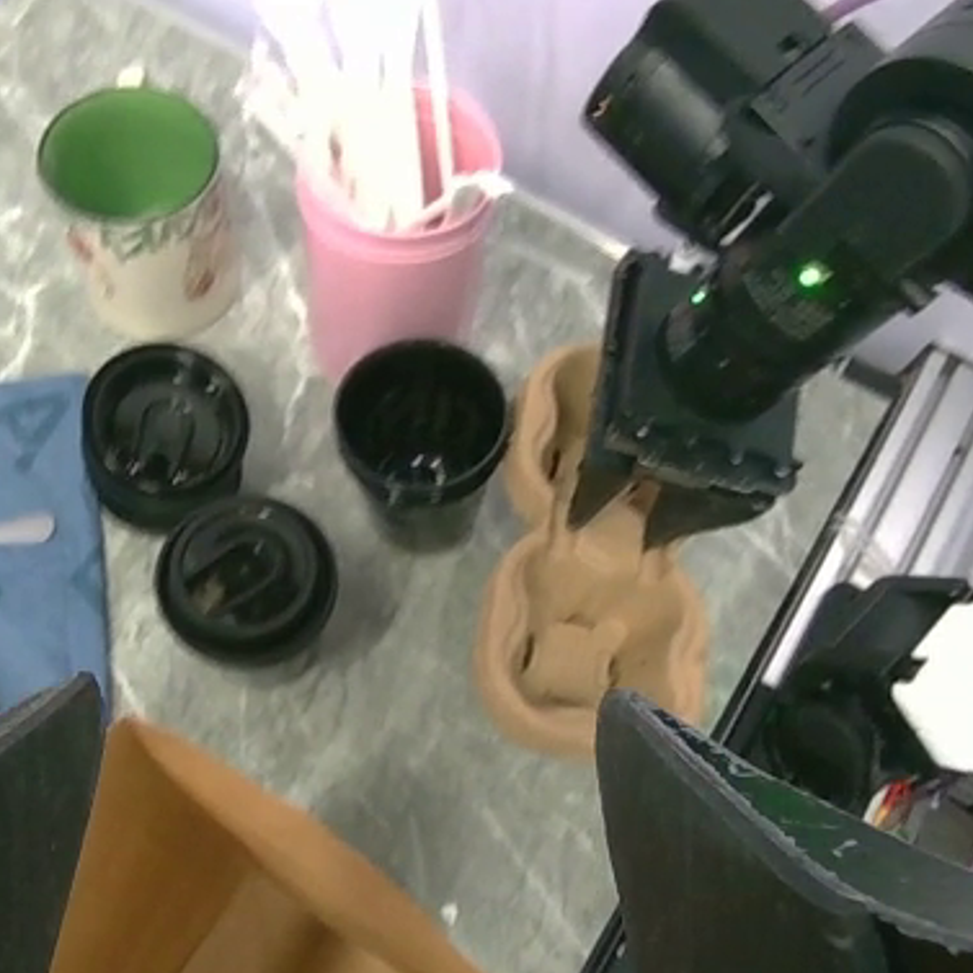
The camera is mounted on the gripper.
Query: After swapping the positions of the green-lined mug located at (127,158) and the brown pulp cup carrier in an editor, which side of the brown pulp cup carrier is the green-lined mug on, right or left?
Result: right
Query: If a gradient fades the image to black at its top edge, which of the brown pulp cup carrier or the green-lined mug would be dimmed more?
Result: the green-lined mug
Query: For someone facing the camera, would it be right to tell them the green-lined mug is on their right compared to the brown pulp cup carrier?
Result: yes
Query: With y measured downward from the top of the image, whose center has the higher y number, the brown pulp cup carrier or the green-lined mug?
Result: the brown pulp cup carrier
